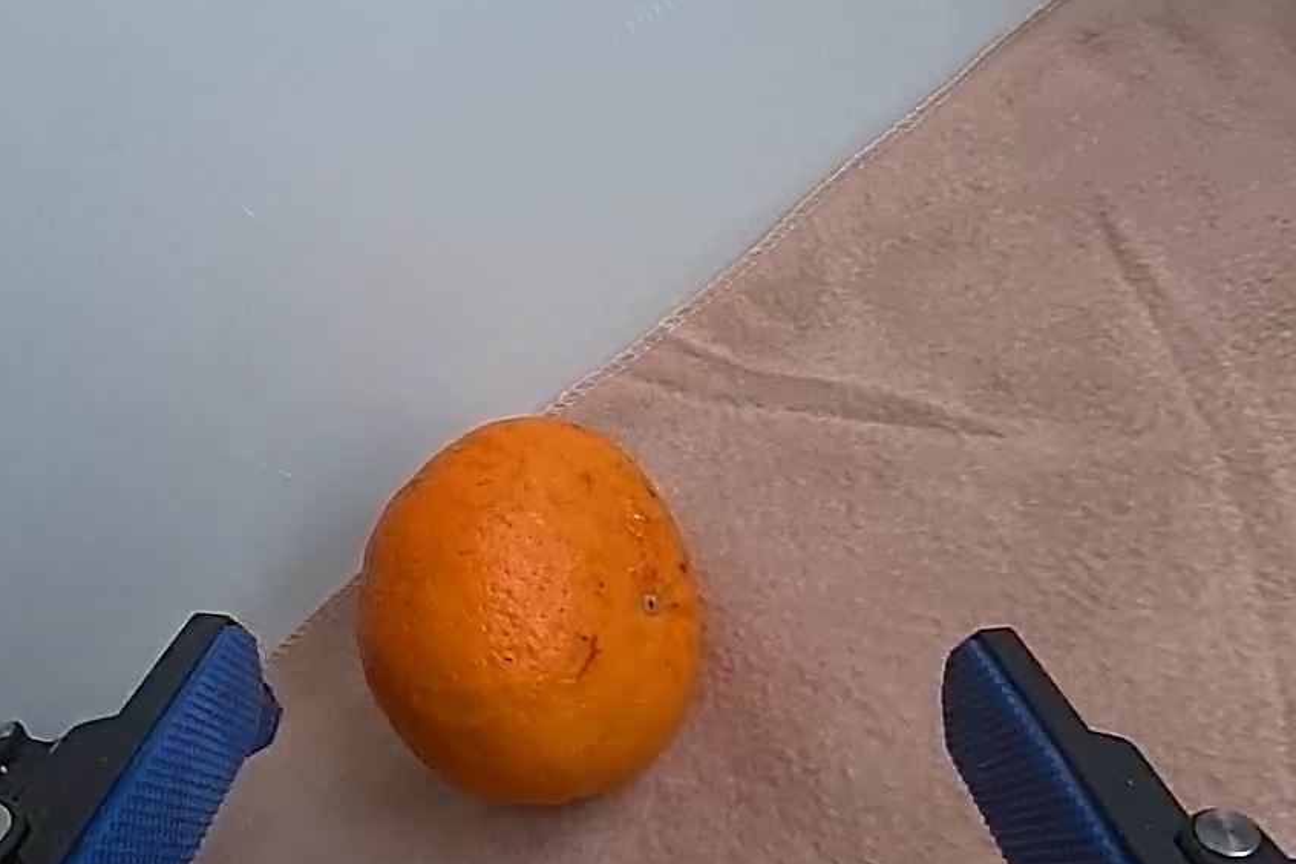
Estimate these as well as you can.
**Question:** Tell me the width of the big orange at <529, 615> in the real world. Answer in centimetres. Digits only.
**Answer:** 6.5

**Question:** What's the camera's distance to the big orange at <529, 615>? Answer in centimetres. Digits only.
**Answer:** 15.3

